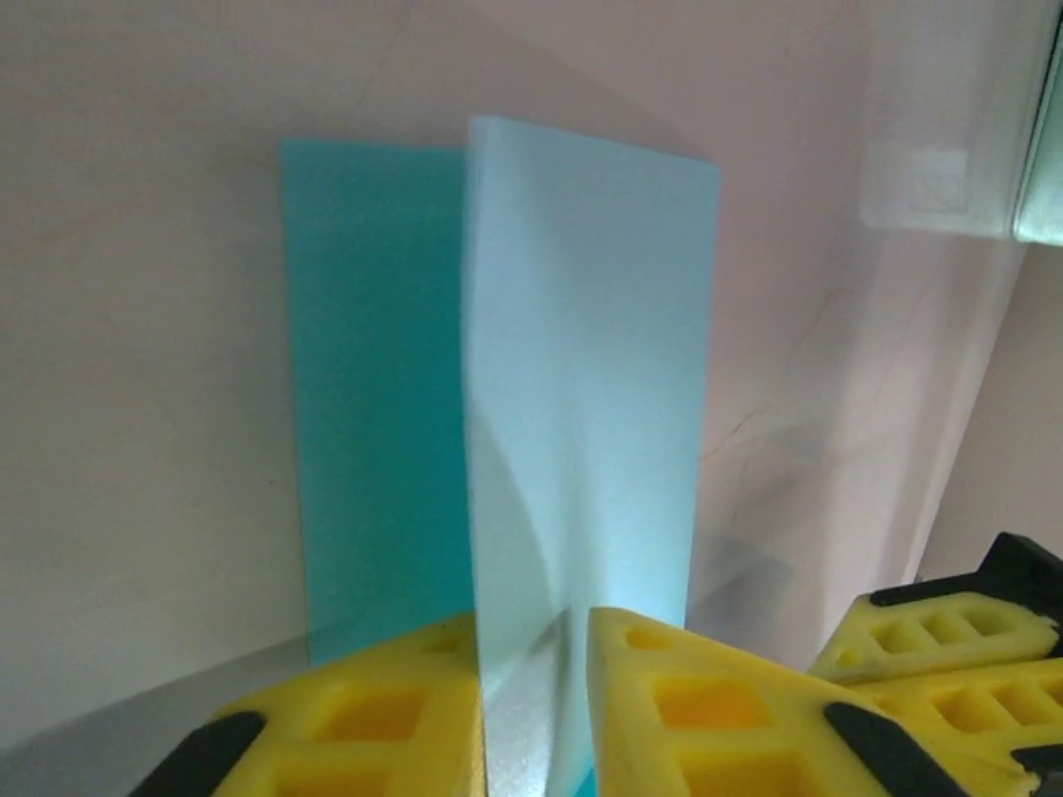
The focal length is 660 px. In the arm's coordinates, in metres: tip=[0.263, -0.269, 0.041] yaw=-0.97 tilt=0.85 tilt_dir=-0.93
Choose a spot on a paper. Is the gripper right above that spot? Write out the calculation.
Paper: pixel (371, 211)
Where the gripper would land: (536, 636)
Gap right in the picture ~ -0.005 m
Gap up in the picture ~ 0.059 m
Picture right, in the arm's axes = (cos(yaw), sin(yaw)) = (cos(-0.97), sin(-0.97)) = (0.565, -0.825)
Picture up, in the arm's axes = (-sin(yaw), cos(yaw)) = (0.825, 0.565)
Move = gap right * picture right + gap up * picture up = -0.005 * (0.565, -0.825) + 0.059 * (0.825, 0.565) = (0.046, 0.037) m
Target = tip + move = (0.263, -0.269) + (0.046, 0.037) = (0.309, -0.232) m
Length of the move = sqrt(0.046**2 + 0.037**2) = 0.059 m
Lined up (within 0.02 m)? 0.059 >= 0.02, so no
